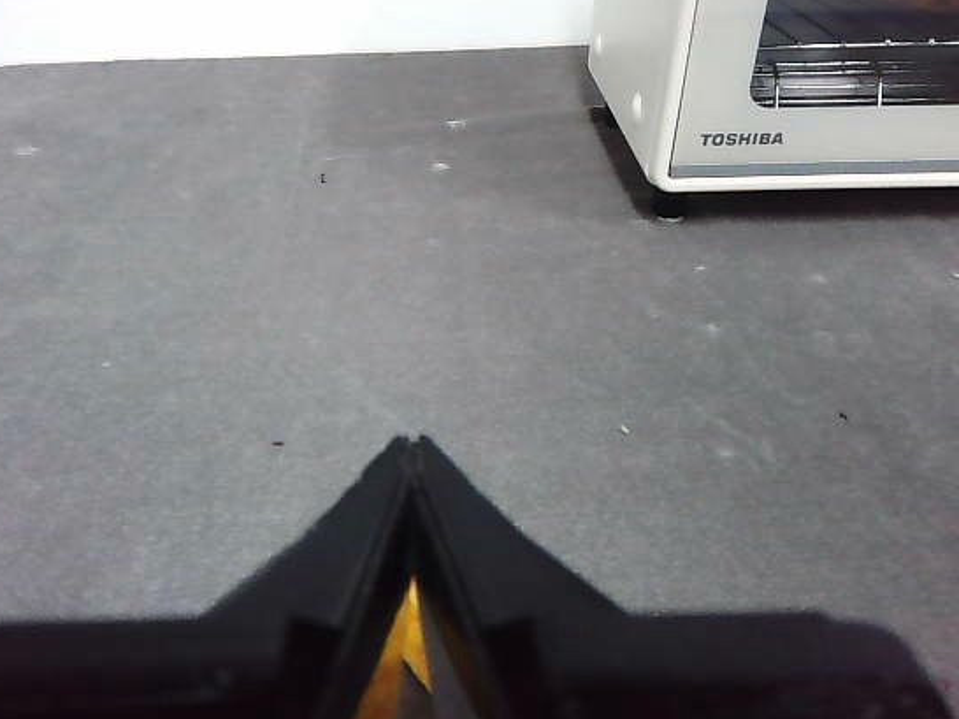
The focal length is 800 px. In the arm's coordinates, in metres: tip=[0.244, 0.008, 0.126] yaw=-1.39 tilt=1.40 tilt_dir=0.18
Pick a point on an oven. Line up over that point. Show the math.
Oven: pixel (785, 67)
Spot straight below the gripper: below the picture
Offset right in the picture ~ 0.183 m
Offset up in the picture ~ 0.306 m
Picture right, in the arm's axes = (cos(yaw), sin(yaw)) = (cos(-1.39), sin(-1.39)) = (0.180, -0.984)
Picture up, in the arm's axes = (-sin(yaw), cos(yaw)) = (0.984, 0.180)
Move = offset right * picture right + offset up * picture up = 0.183 * (0.180, -0.984) + 0.306 * (0.984, 0.180) = (0.334, -0.125) m
Target = tip + move = (0.244, 0.008) + (0.334, -0.125) = (0.578, -0.117) m
Length of the move = sqrt(0.334**2 + (-0.125)**2) = 0.357 m
Already lined up (within 0.02 m)? 0.357 >= 0.02, so no
